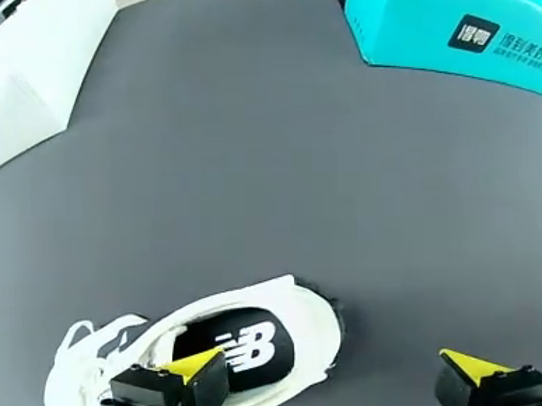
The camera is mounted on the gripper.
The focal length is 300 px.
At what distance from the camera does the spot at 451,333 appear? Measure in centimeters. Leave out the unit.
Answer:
21
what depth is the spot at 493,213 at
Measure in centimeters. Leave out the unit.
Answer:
25
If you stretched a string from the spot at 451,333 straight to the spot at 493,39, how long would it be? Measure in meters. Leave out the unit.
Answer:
0.36
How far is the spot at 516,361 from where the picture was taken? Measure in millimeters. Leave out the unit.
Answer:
189
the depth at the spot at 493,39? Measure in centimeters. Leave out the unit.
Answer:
25
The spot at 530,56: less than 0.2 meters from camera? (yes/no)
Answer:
no
